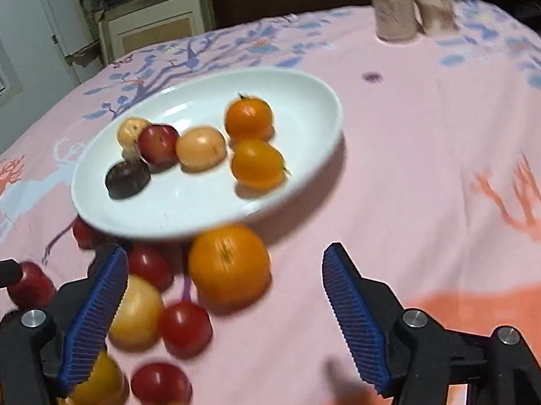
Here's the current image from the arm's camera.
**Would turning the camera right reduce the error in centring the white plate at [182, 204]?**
no

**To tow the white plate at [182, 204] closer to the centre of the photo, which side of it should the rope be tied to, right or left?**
right

